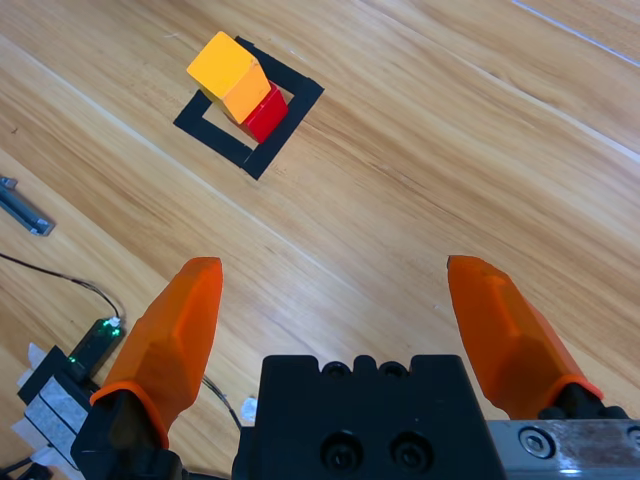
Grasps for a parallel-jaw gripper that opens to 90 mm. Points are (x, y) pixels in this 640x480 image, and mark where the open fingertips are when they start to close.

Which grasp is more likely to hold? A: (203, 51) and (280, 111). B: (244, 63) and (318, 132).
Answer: A

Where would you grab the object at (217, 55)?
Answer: [[209, 119], [253, 49]]

